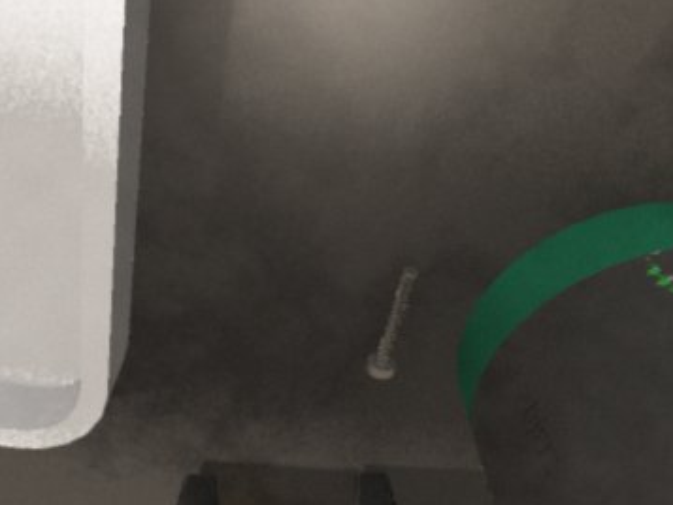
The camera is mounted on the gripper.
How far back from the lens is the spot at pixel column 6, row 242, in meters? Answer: ~0.108m
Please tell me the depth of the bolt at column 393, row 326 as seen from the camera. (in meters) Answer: ~0.118m
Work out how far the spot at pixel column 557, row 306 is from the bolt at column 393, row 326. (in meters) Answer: ~0.030m
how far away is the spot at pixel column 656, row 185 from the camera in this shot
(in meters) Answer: ~0.111m
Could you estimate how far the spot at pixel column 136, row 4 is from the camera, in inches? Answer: ~3.4in
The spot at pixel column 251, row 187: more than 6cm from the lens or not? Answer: yes
